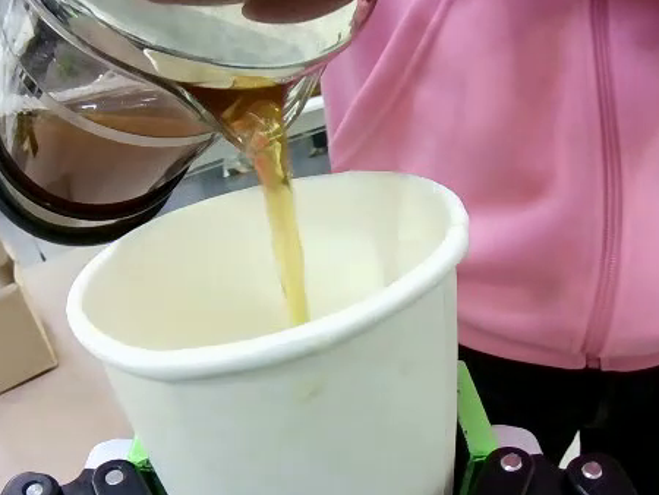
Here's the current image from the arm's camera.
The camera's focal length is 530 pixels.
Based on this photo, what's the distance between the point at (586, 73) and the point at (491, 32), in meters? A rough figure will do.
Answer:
0.05 meters.
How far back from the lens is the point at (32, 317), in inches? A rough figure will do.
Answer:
17 inches.
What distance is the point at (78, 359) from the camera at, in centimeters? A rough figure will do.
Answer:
46 centimeters.
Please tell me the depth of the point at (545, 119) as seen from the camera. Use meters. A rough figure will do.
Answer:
0.25 meters.
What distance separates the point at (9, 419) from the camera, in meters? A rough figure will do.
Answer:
0.39 meters.
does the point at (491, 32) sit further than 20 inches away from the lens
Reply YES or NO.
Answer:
NO.
